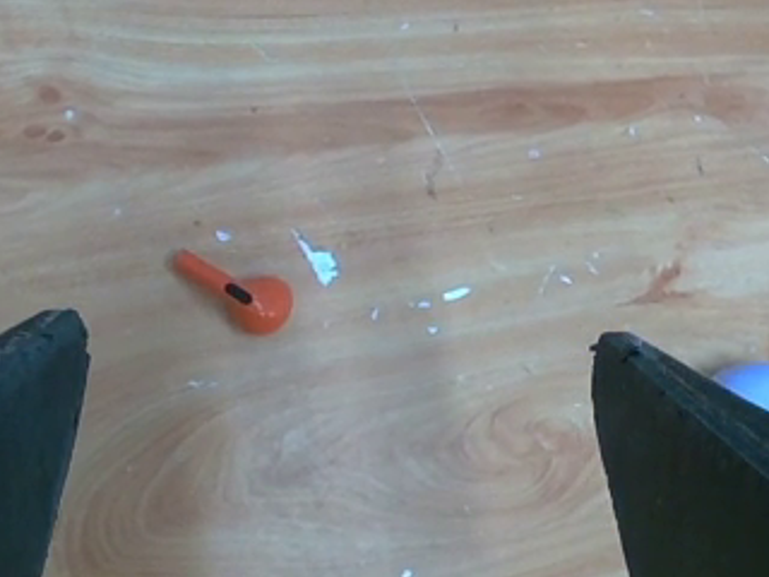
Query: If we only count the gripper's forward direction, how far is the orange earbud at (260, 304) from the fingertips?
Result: approx. 58 millimeters
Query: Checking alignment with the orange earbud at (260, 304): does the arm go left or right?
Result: left
